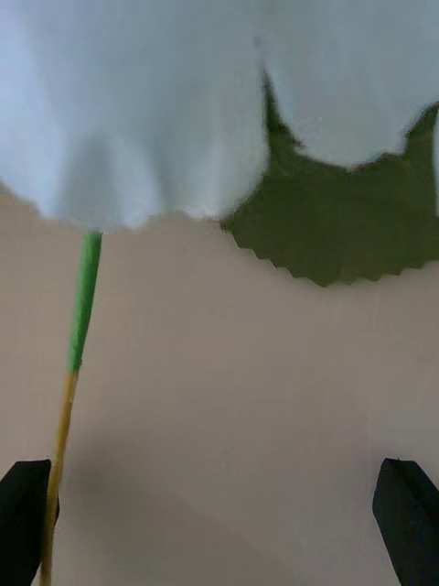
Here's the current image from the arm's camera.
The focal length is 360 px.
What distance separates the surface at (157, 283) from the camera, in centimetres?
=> 11.2 cm
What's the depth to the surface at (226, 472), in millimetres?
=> 109 mm
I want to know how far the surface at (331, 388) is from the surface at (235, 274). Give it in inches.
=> 1.8 in
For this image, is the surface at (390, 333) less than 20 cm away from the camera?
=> yes
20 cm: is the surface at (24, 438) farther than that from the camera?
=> no
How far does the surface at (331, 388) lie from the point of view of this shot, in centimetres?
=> 10.8 cm
